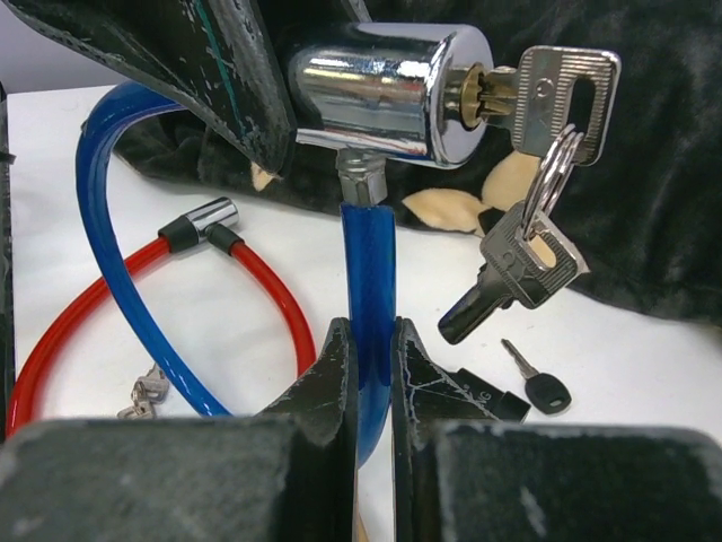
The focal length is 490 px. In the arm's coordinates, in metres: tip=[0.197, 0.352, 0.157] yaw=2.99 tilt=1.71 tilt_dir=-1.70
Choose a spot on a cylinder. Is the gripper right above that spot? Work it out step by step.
Cylinder: at (381, 85)
Where the gripper would land: (378, 327)
Gap right in the image ≈ -0.010 m
Gap up in the image ≈ -0.011 m, ignoring height (the point only appears above the landing spot because of the viewpoint)
Image right, in the arm's axes = (cos(yaw), sin(yaw)) = (cos(2.99), sin(2.99)) = (-0.989, 0.151)
Image up, in the arm's axes = (-sin(yaw), cos(yaw)) = (-0.151, -0.989)
Move = gap right × image right + gap up × image up = -0.010 × (-0.989, 0.151) + (-0.011) × (-0.151, -0.989) = (0.012, 0.009) m
Goal = tip + move = (0.197, 0.352) + (0.012, 0.009) = (0.209, 0.361) m
Length of the move = √(0.012² + 0.009²) = 0.015 m
Lined up (within 0.02 m)? 0.015 < 0.02, so yes
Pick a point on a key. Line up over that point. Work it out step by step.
Key: at (562, 85)
Where the gripper would land: (378, 327)
Gap right in the image ≈ 0.021 m
Gap up in the image ≈ -0.016 m, ignoring height (the point only appears above the landing spot because of the viewpoint)
Image right, in the arm's axes = (cos(yaw), sin(yaw)) = (cos(2.99), sin(2.99)) = (-0.989, 0.151)
Image up, in the arm's axes = (-sin(yaw), cos(yaw)) = (-0.151, -0.989)
Move = gap right × image right + gap up × image up = 0.021 × (-0.989, 0.151) + (-0.016) × (-0.151, -0.989) = (-0.018, 0.019) m
Goal = tip + move = (0.197, 0.352) + (-0.018, 0.019) = (0.179, 0.371) m
Length of the move = √((-0.018)² + 0.019²) = 0.026 m
Already lined up (within 0.02 m)? 0.026 ≥ 0.02, so no
